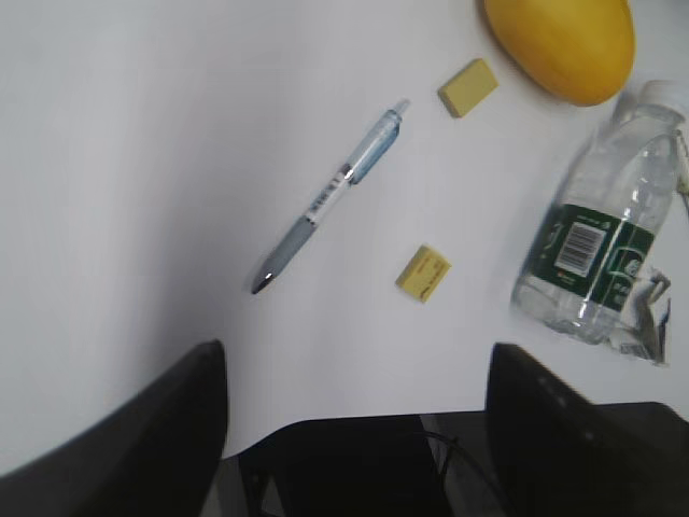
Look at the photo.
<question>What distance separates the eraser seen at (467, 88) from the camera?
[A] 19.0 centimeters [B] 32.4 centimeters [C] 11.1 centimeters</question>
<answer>B</answer>
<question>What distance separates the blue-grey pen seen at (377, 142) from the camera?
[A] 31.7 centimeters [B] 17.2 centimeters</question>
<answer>A</answer>
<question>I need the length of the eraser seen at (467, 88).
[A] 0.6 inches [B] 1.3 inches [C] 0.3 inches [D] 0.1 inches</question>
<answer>B</answer>
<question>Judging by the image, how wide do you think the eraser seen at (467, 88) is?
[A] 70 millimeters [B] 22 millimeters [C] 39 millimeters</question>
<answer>B</answer>
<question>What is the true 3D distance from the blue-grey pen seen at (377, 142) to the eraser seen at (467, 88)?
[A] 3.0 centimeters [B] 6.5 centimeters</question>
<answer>B</answer>
